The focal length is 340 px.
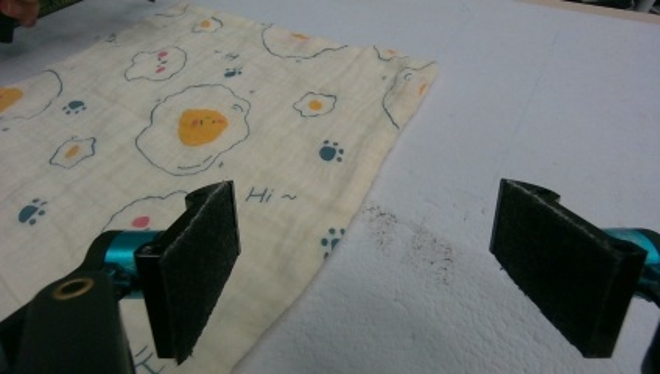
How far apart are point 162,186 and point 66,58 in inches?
8.21

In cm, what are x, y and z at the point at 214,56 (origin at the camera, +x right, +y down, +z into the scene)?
(-9.7, -10.8, 28.1)

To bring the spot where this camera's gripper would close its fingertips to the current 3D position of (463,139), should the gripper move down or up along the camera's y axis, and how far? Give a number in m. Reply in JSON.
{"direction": "up", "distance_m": 0.034}

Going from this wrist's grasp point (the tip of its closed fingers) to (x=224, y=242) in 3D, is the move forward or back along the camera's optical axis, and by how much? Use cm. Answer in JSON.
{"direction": "back", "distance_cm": 1.8}

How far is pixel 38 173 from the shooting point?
201 millimetres

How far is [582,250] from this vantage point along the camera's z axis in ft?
0.221

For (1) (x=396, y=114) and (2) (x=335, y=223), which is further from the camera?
(1) (x=396, y=114)

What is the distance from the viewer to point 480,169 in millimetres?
184

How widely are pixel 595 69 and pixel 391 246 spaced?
0.697 feet

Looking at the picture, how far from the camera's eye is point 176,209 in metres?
0.177

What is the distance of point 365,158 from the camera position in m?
0.193

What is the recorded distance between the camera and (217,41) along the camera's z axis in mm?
299

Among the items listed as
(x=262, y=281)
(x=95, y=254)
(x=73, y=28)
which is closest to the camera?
(x=95, y=254)

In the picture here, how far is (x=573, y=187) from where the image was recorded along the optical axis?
0.172 m

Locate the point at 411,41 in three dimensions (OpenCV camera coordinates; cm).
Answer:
(6.8, -12.0, 27.9)

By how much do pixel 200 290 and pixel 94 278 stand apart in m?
0.022

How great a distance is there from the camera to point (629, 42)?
0.259m

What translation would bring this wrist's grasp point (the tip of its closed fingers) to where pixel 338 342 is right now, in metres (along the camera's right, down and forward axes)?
(-0.005, 0.053, 0.018)

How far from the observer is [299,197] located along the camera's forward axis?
0.178m

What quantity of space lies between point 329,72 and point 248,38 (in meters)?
0.096

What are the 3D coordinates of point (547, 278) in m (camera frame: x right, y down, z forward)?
(0.051, 0.021, 0.078)

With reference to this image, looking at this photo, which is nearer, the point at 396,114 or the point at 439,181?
the point at 439,181

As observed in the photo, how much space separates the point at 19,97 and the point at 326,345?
29.9 cm

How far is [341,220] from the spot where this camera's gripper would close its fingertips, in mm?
55

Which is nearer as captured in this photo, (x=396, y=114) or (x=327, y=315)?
(x=327, y=315)

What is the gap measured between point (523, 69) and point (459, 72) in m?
0.046

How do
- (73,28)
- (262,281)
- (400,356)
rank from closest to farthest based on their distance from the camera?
(400,356) < (262,281) < (73,28)
